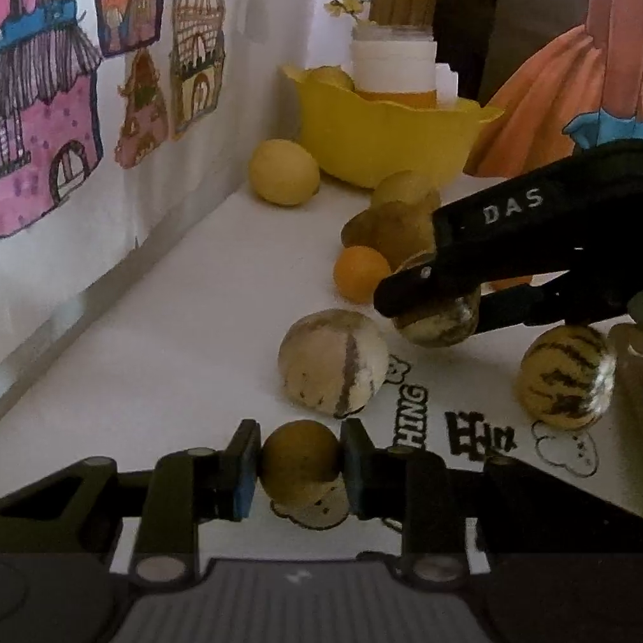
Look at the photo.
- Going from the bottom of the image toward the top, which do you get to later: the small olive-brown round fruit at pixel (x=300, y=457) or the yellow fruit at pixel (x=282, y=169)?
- the yellow fruit
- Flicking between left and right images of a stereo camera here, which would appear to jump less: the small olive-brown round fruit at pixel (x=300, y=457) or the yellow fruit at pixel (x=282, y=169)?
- the yellow fruit
